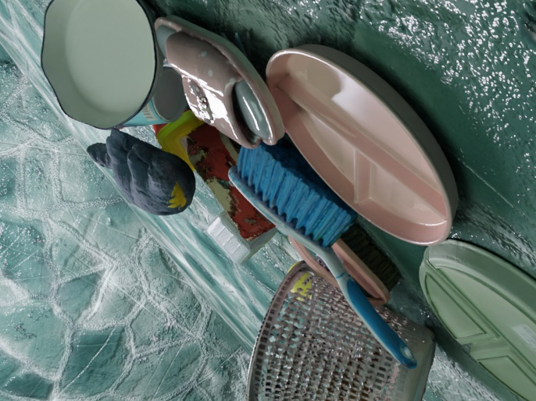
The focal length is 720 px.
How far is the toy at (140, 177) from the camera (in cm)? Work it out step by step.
Opposite edges: (86, 149), (193, 199)
Physical span ≈ 17.0 cm
Apparent span = √((193 − 86)² + (199 − 149)²) = 118 px
Depth = focal length × physical span ÷ apparent span = 720 × 17.0 ÷ 118 = 103.7 cm
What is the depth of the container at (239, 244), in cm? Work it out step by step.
Opposite edges: (234, 262), (273, 229)
Physical span ≈ 8.4 cm
Apparent span = √((273 − 234)² + (262 − 229)²) = 51 px
Depth = focal length × physical span ÷ apparent span = 720 × 8.4 ÷ 51 = 118.6 cm
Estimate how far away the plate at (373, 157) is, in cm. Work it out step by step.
Opposite edges: (271, 56), (449, 235)
Physical span ≈ 23.4 cm
Apparent span = √((449 − 271)² + (235 − 56)²) = 252 px
Depth = focal length × physical span ÷ apparent span = 720 × 23.4 ÷ 252 = 66.9 cm
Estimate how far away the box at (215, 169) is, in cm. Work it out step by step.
Opposite edges: (194, 129), (265, 233)
Physical span ≈ 17.6 cm
Apparent span = √((265 − 194)² + (233 − 129)²) = 126 px
Depth = focal length × physical span ÷ apparent span = 720 × 17.6 ÷ 126 = 100.6 cm
